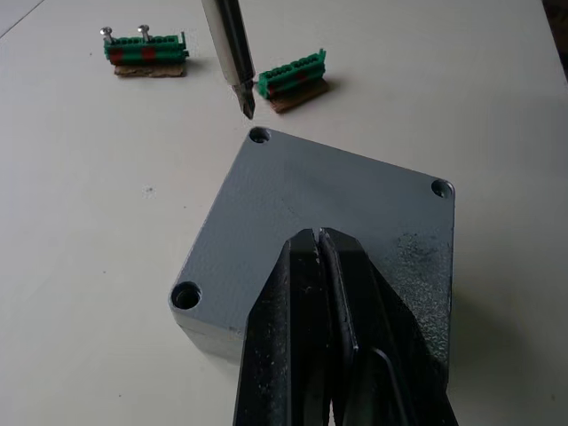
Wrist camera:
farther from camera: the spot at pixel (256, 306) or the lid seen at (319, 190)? lid seen at (319, 190)
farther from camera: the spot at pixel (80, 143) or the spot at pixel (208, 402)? spot at pixel (80, 143)
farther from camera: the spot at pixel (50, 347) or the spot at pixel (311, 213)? spot at pixel (50, 347)
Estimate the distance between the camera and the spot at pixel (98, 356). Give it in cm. 13.3
